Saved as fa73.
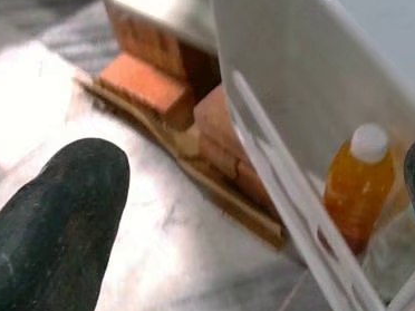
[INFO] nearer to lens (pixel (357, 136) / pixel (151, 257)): pixel (357, 136)
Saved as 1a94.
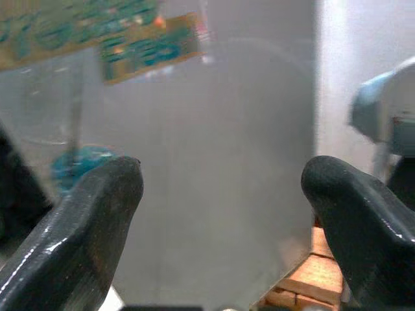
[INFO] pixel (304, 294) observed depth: 71 centimetres
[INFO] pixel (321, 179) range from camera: 9 centimetres
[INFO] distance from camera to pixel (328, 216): 9 centimetres
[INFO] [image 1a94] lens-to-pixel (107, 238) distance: 7 centimetres
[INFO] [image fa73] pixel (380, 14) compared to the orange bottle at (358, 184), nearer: pixel (380, 14)
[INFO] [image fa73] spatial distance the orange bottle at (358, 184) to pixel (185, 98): 64 centimetres
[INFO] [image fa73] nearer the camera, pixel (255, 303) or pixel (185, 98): pixel (255, 303)
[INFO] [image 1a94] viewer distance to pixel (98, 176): 8 centimetres
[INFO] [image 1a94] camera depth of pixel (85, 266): 6 centimetres
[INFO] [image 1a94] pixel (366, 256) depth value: 7 centimetres
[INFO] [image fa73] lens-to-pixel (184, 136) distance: 97 centimetres
